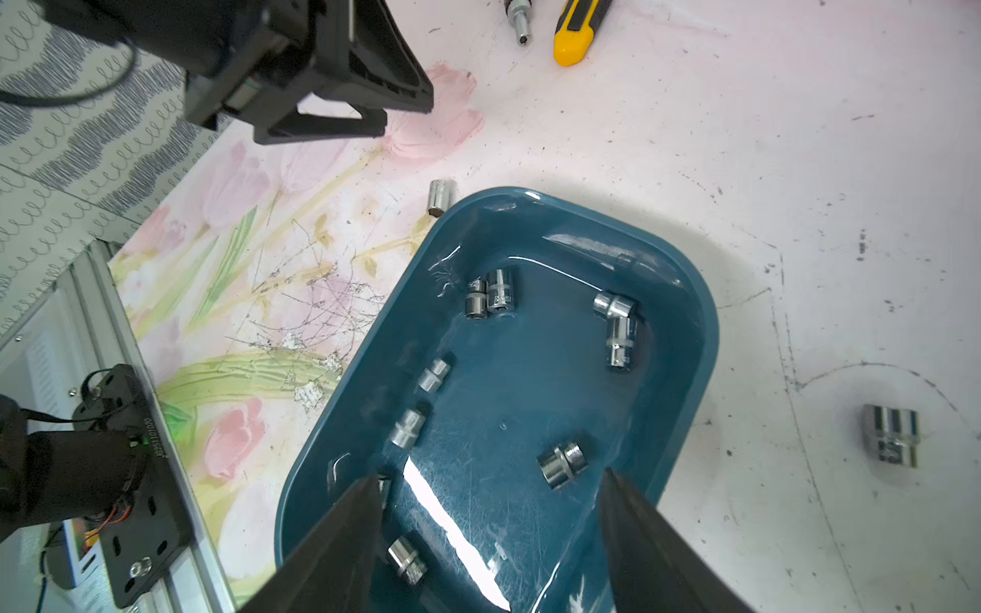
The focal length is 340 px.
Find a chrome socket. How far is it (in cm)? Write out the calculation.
Location: (563, 463)
Opposite edges: (543, 475), (581, 451)
Size in the image = sqrt((581 - 543)**2 + (475 - 451)**2) = 45 px
Actual size ~ 2.7 cm
Depth = focal length * actual size / size in the image = 340 * 2.7 / 45 = 20.4 cm
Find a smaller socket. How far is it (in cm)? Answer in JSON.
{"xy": [403, 554], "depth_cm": 21.4}
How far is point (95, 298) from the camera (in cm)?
41.3
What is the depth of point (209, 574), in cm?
26.6
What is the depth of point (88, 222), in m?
0.44
